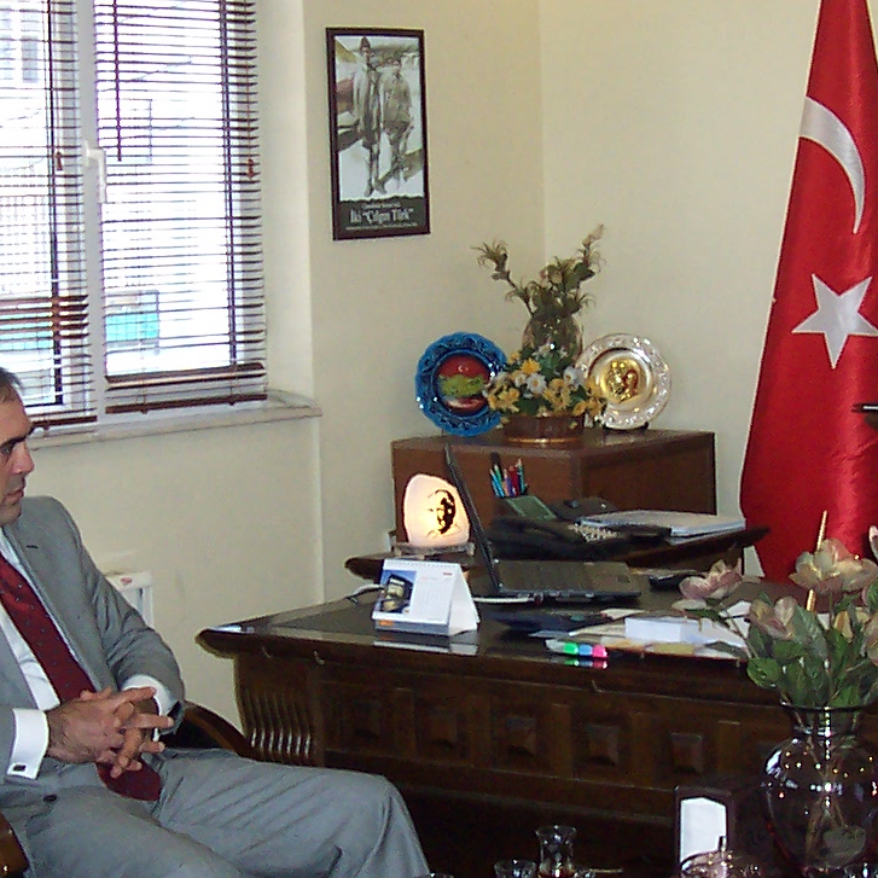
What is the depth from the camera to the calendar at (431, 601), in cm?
452.2
